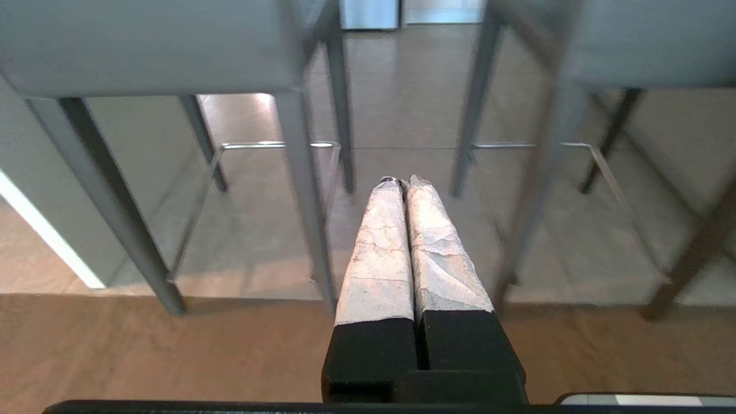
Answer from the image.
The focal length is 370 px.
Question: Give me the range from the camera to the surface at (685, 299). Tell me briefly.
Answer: Maybe 34.4 in.

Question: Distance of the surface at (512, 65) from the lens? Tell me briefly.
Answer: Roughly 71.5 in.

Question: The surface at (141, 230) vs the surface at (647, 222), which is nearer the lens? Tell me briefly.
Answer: The surface at (141, 230) is the nearer one.

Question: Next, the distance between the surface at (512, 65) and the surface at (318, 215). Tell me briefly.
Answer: It's about 62.5 in.

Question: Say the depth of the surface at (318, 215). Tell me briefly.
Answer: Depth: 25.1 in.

